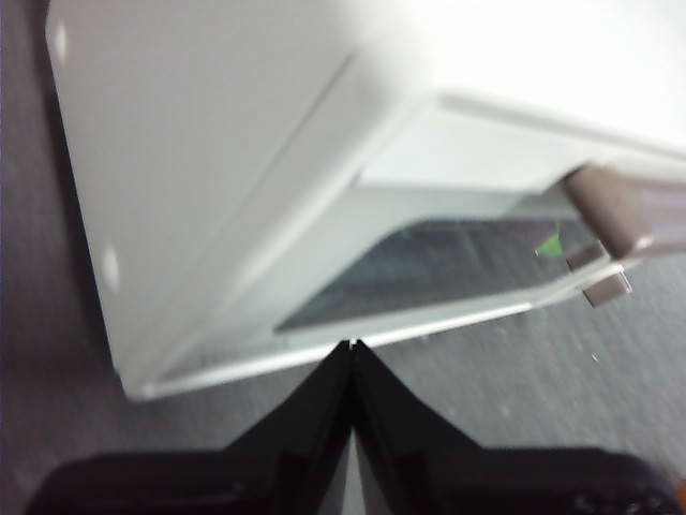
Q1. i need the depth for pixel (304, 431)
Use a full sentence.
A1. The estimated depth of pixel (304, 431) from the camera is 8 centimeters.

Q2. i need the depth for pixel (639, 284)
Use a full sentence.
A2. The estimated depth of pixel (639, 284) from the camera is 61 centimeters.

Q3. i need the depth for pixel (250, 133)
Use a full sentence.
A3. The estimated depth of pixel (250, 133) from the camera is 11 centimeters.

